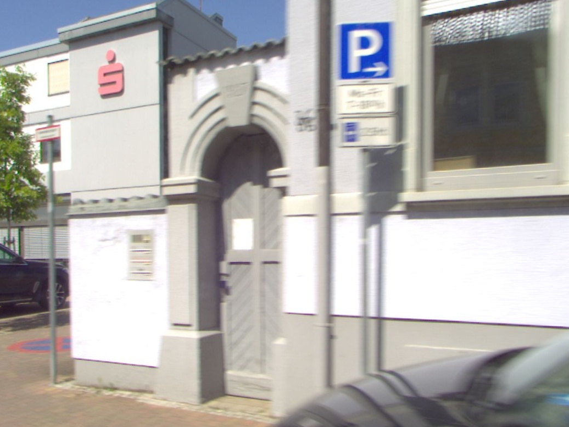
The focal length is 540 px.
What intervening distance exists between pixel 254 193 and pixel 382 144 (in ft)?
4.96

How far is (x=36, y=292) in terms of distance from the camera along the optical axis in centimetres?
1242

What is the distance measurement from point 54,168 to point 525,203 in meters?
21.5

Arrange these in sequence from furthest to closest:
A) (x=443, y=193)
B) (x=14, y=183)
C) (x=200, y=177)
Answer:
(x=14, y=183)
(x=200, y=177)
(x=443, y=193)

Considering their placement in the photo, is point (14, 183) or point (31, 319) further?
point (14, 183)

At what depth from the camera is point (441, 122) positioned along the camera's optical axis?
461cm

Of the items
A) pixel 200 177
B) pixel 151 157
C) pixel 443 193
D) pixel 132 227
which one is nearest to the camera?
pixel 443 193

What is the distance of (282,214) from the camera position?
15.8 feet

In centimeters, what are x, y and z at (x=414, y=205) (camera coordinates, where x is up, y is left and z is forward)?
(5, -101, 425)

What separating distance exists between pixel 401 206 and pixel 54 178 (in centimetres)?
1990

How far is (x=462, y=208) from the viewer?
4.12m

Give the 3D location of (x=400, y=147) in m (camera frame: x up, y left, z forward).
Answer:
(0.48, -0.89, 4.26)

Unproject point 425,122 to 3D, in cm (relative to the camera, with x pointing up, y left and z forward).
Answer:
(69, -113, 445)

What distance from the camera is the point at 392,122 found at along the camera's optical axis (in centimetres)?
409

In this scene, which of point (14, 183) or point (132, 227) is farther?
point (14, 183)

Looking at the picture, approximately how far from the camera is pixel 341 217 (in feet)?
14.9

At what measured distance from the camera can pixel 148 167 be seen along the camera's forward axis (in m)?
19.2

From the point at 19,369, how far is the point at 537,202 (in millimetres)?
5927

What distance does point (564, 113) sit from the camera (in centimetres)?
405

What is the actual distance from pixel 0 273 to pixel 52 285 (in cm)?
150

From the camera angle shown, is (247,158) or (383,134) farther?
(247,158)

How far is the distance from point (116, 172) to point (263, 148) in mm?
15636

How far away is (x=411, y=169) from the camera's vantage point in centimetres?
427
